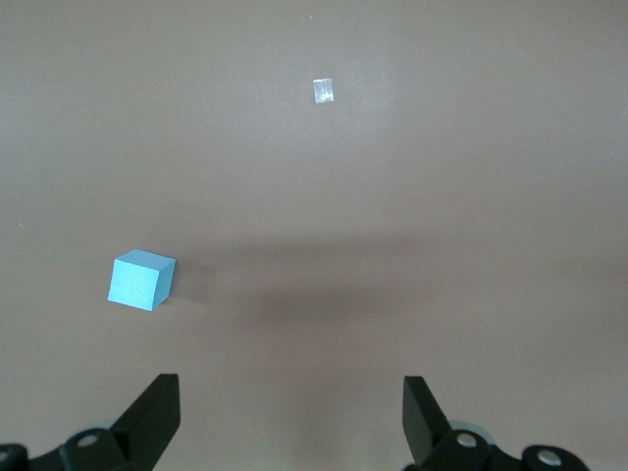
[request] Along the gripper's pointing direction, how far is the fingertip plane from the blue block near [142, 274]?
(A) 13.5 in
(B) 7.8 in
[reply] A
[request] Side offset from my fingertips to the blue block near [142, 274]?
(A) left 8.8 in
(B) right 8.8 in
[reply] A
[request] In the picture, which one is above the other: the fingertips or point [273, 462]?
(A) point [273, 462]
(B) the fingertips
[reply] B
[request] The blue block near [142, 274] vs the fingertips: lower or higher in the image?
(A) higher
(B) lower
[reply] A
